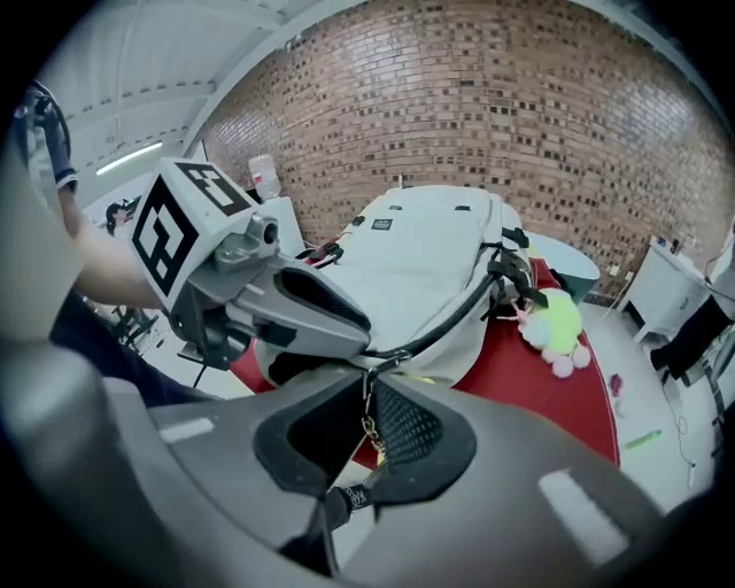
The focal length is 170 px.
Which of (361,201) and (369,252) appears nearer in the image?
(369,252)

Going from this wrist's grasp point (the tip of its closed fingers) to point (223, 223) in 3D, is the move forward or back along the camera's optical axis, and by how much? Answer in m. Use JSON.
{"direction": "back", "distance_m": 0.030}

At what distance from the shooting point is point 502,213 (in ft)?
0.89

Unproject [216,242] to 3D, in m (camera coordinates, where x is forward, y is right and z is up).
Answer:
(0.083, -0.096, 0.028)

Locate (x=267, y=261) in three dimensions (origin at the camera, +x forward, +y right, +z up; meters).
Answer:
(0.131, -0.088, 0.023)

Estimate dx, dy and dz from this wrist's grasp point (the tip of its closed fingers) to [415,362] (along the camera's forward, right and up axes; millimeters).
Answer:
(27, 42, -8)

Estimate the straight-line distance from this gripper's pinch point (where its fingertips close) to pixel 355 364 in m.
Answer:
0.04

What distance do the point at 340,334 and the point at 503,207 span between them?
15.06 inches

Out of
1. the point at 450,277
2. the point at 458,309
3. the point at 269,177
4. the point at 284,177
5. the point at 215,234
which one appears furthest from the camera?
the point at 284,177

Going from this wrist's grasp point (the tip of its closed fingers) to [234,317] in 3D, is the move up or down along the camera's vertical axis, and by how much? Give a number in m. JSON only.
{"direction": "up", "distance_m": 0.033}

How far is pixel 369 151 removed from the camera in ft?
3.76

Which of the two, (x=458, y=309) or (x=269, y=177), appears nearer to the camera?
(x=458, y=309)

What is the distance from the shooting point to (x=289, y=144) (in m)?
1.30

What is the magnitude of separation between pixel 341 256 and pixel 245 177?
2575mm

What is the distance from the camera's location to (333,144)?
119.4 centimetres

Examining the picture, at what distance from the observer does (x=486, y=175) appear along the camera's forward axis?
3.047 feet

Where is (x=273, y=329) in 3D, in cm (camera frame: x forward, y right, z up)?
(10.6, -6.6, -2.8)

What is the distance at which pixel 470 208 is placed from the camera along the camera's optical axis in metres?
0.30

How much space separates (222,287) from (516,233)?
0.38 m

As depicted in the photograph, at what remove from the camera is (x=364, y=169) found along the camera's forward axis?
1.26 meters

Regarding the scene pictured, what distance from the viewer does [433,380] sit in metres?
0.15

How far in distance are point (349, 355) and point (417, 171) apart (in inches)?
54.82

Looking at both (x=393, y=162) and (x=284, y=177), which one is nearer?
(x=393, y=162)

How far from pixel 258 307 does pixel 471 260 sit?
243 mm

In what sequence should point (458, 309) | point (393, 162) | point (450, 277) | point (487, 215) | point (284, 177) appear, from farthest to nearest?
point (284, 177)
point (393, 162)
point (487, 215)
point (450, 277)
point (458, 309)

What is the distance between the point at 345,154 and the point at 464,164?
943mm

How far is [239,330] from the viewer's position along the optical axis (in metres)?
0.10
